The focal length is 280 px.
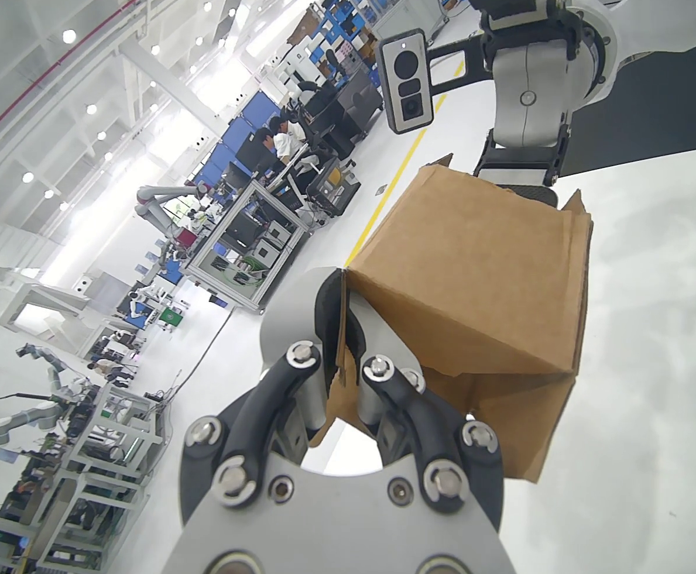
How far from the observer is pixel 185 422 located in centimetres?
298.3

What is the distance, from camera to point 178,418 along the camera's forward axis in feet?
10.38

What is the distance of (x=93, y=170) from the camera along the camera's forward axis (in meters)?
6.88

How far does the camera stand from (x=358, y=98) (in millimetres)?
4029

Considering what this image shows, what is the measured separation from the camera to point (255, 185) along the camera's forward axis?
9.833ft

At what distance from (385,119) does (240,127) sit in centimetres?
476.8

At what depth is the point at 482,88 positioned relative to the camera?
2.45 meters

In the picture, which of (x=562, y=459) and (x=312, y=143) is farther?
(x=312, y=143)

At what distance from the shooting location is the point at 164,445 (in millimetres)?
3053

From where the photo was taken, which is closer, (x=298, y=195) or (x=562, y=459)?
(x=562, y=459)

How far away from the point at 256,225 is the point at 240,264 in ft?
2.58

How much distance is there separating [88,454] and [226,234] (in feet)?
10.09

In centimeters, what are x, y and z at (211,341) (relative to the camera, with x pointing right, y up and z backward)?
(-195.6, -77.6, -389.4)

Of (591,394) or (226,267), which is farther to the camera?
(226,267)

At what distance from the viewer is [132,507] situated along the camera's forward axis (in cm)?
260.9

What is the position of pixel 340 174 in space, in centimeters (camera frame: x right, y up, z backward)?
(-8.5, 126.1, -314.4)

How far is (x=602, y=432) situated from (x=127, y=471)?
171.67 inches
